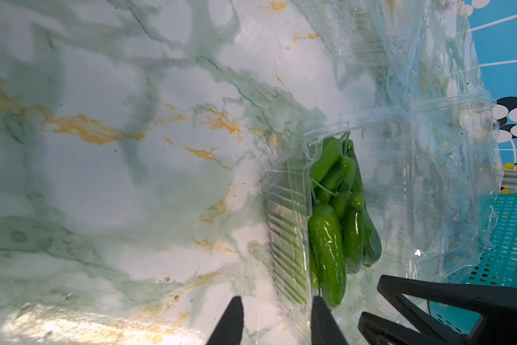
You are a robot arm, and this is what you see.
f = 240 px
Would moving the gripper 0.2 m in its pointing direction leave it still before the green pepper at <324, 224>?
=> No.
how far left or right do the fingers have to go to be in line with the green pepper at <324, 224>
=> Right: 37 mm.
